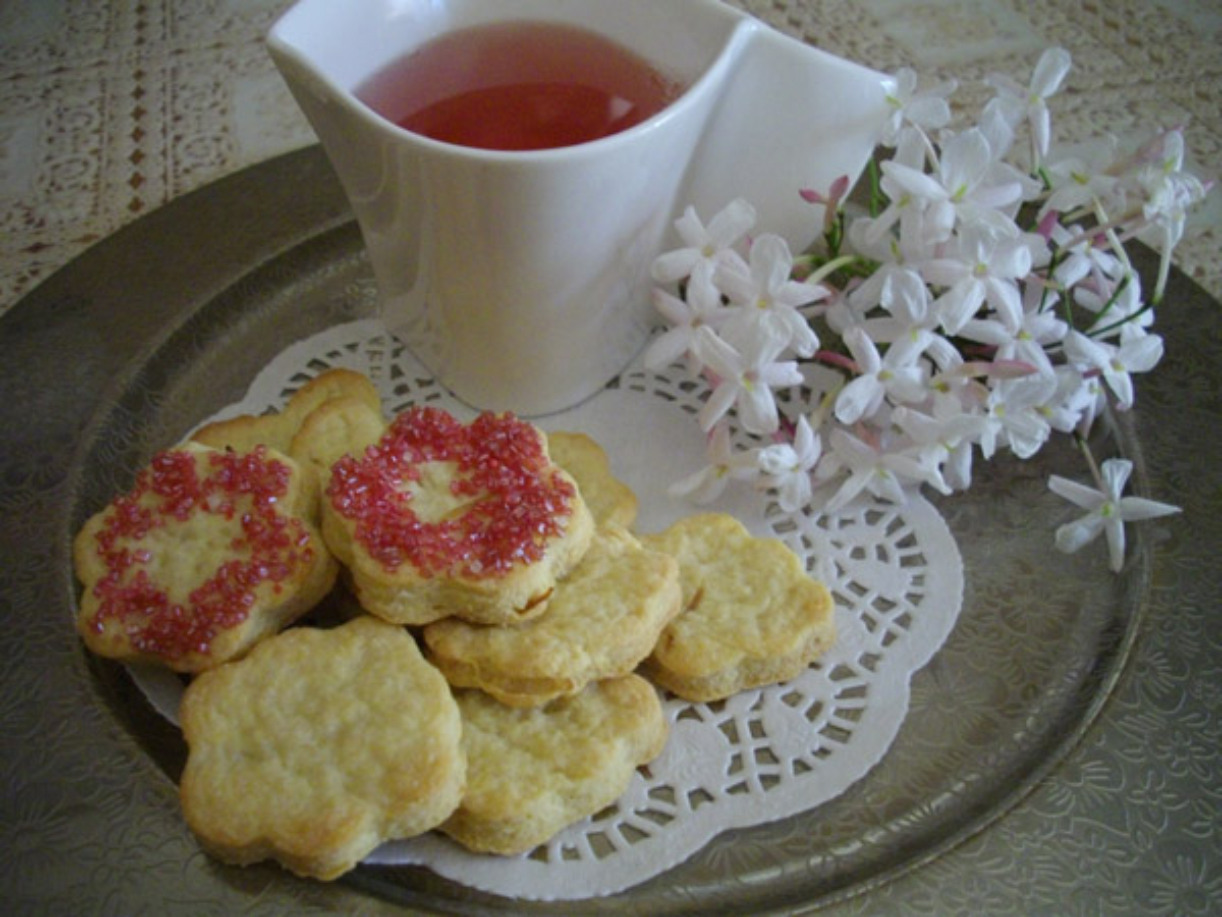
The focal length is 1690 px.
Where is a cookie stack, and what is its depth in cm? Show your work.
Pixel: (436, 628)
Endpoints: (82, 610), (827, 640)
Apparent span = √((827 − 82)² + (640 − 610)²) = 746 px
Physical span ≈ 15.4 cm
Distance = focal length × physical span / apparent span = 1690 × 15.4 / 746 = 34.9 cm
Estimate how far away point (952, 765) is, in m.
0.35
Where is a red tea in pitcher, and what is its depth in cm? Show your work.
Pixel: (520, 86)
Endpoints: (357, 90), (679, 86)
Apparent span = √((679 − 357)² + (90 − 86)²) = 322 px
Physical span ≈ 7.6 cm
Distance = focal length × physical span / apparent span = 1690 × 7.6 / 322 = 39.9 cm
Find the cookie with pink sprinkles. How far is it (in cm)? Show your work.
Pixel: (455, 518)
Endpoints: (324, 512), (593, 528)
Apparent span = √((593 − 324)² + (528 − 512)²) = 269 px
Physical span ≈ 5.6 cm
Distance = focal length × physical span / apparent span = 1690 × 5.6 / 269 = 35.2 cm
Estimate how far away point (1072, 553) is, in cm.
39.3
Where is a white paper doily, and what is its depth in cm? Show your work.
Pixel: (707, 736)
Endpoints: (249, 394), (884, 748)
Apparent span = √((884 − 249)² + (748 − 394)²) = 727 px
Physical span ≈ 15.6 cm
Distance = focal length × physical span / apparent span = 1690 × 15.6 / 727 = 36.3 cm
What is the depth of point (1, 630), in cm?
36.9
